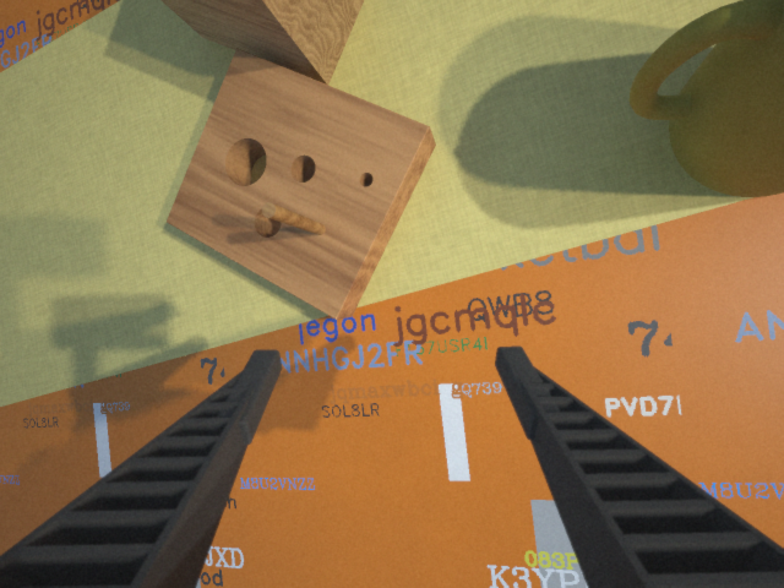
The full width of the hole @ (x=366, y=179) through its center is 0.8 cm.
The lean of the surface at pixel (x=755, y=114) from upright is 3 degrees.
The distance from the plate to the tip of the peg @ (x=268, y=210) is 5.0 cm.
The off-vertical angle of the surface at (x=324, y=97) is 90 degrees.
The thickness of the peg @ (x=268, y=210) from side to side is 0.7 cm.
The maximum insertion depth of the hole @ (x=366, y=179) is 1.1 cm.
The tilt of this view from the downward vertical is 15 degrees.
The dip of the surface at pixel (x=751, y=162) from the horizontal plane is 86 degrees.
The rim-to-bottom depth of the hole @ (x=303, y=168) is 1.6 cm.
